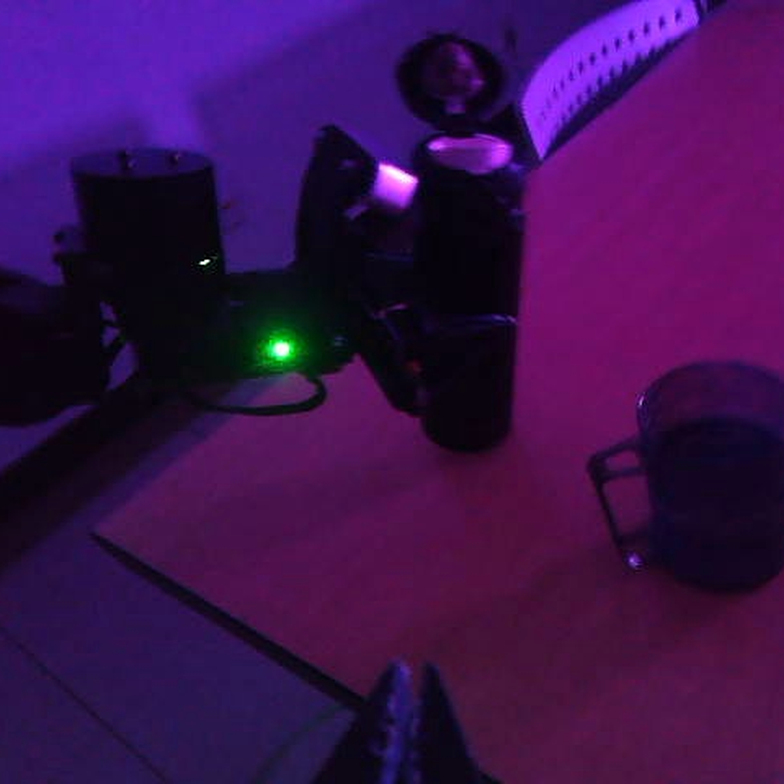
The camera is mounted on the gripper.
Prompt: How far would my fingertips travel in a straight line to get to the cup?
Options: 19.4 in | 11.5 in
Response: 11.5 in

